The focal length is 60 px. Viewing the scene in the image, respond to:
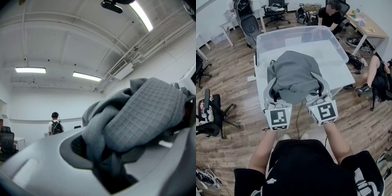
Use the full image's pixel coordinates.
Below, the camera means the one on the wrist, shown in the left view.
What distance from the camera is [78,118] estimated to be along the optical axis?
9.499 ft

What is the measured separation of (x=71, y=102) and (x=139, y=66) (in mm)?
3912

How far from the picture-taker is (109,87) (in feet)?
12.591

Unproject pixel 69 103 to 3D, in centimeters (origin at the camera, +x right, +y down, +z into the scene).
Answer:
(-154.2, 29.7, 289.7)

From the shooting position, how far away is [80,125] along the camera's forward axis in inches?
109.87

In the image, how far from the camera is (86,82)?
3323 mm

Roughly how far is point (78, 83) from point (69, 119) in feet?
6.519

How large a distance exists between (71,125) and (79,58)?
304.7 centimetres

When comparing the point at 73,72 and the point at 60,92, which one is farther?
the point at 60,92

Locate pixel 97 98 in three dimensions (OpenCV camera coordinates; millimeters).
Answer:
(-13, 13, 4020)

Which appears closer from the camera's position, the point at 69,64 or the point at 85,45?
the point at 85,45

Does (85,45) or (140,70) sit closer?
(85,45)

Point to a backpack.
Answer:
(56, 126)

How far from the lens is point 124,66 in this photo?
212.3 centimetres

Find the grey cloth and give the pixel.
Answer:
(144, 111)

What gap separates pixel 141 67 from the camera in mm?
2088

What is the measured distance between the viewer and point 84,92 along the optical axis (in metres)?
3.638

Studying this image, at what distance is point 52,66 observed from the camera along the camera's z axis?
183.0 centimetres

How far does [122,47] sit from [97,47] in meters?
1.080
